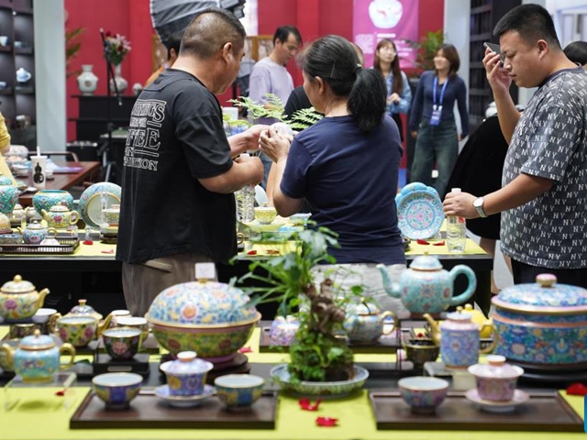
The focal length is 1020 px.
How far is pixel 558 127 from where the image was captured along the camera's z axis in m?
3.05

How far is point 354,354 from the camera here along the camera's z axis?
2.47 metres

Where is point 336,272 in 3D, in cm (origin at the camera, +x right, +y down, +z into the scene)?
(10, 12, 232)

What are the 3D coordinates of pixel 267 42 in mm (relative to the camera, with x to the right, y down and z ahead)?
(-363, -2463, 14175)

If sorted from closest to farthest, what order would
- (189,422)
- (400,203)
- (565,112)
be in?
1. (189,422)
2. (565,112)
3. (400,203)

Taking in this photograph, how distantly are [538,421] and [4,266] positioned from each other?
2441mm

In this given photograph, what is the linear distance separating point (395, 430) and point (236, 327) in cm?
45

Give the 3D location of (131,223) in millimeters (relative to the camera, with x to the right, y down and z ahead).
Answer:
(-487, 10, 3064)

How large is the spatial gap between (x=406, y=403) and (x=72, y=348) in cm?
75

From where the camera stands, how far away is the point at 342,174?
3029mm

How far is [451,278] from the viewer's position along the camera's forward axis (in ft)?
7.94

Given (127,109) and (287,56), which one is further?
(127,109)

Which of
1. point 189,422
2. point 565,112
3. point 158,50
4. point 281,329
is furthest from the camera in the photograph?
point 158,50

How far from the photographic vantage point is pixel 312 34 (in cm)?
1463

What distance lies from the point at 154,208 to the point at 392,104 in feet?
23.4

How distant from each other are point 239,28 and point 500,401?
1519 mm

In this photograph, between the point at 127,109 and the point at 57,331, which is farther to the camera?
the point at 127,109

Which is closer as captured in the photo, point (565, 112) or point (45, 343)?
point (45, 343)

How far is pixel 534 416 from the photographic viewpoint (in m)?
2.03

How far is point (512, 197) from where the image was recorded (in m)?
3.10

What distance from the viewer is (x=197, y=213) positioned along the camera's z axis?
300cm

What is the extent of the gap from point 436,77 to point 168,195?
677 centimetres

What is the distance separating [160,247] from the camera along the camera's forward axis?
300cm
